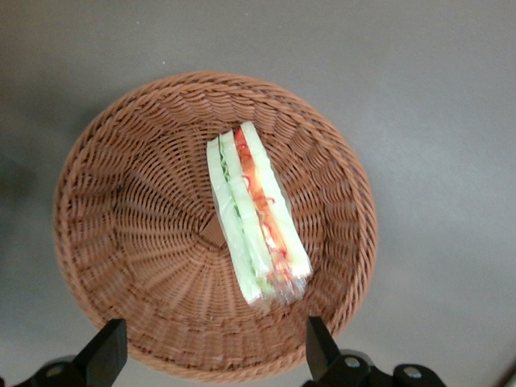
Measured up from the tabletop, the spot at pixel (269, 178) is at 7.5 cm.
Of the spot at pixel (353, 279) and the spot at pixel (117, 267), the spot at pixel (117, 267) is lower.
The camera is 31.9 cm above the tabletop.
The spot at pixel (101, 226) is 2.3 cm above the tabletop.
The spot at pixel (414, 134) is 0.0 cm above the tabletop.
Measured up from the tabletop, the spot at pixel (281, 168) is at 1.6 cm.
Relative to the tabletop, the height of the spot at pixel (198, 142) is 1.6 cm.
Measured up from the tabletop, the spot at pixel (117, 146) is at 3.4 cm.
